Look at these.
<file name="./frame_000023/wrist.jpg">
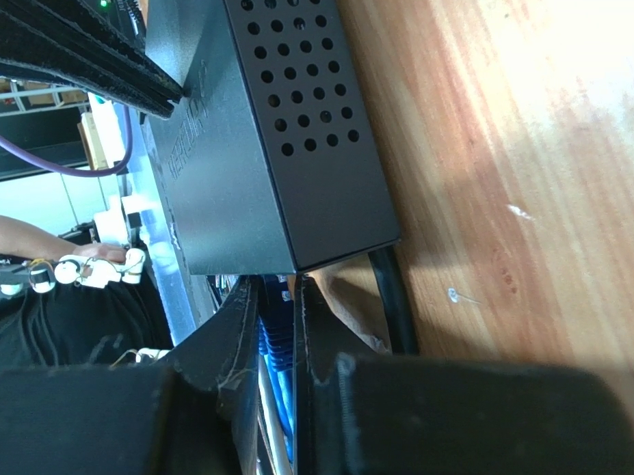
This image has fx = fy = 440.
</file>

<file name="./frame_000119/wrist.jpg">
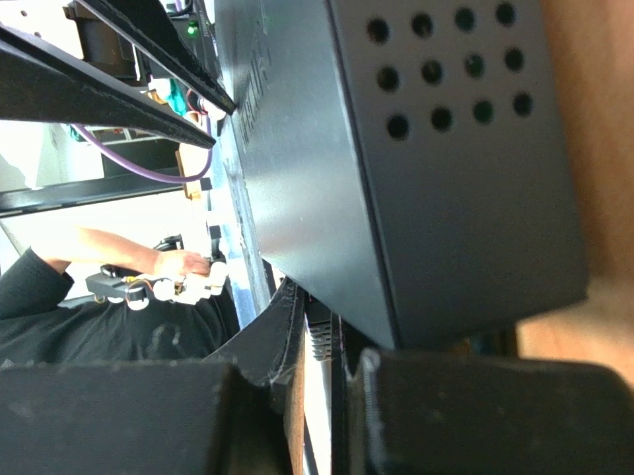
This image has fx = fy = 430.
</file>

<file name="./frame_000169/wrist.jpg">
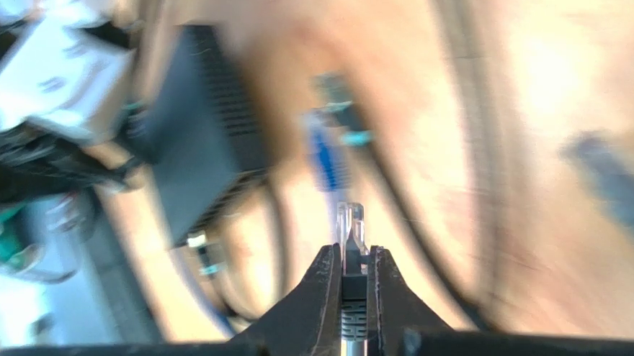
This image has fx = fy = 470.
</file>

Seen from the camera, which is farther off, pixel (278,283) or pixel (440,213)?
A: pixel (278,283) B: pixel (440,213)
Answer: A: pixel (278,283)
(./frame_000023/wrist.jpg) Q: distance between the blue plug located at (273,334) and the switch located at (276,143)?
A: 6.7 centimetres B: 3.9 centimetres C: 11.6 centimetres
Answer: A: 6.7 centimetres
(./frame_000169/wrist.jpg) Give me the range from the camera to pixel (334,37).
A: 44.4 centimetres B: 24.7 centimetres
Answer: B: 24.7 centimetres
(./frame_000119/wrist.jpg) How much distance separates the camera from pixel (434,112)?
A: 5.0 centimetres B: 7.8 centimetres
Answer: A: 5.0 centimetres
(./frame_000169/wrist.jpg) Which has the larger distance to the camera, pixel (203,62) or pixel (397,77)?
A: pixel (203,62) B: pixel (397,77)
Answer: A: pixel (203,62)
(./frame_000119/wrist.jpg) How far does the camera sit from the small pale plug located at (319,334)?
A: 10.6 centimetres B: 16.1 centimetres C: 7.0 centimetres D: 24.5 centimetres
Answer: A: 10.6 centimetres
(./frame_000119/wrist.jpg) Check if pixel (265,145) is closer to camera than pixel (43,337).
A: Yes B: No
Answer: A: Yes
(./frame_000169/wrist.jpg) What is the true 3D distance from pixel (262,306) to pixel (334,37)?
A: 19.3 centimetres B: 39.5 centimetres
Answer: A: 19.3 centimetres
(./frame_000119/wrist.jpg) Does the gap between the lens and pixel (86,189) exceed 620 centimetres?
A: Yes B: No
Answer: B: No
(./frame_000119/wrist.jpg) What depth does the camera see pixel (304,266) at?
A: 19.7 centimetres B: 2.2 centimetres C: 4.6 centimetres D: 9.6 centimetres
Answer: D: 9.6 centimetres
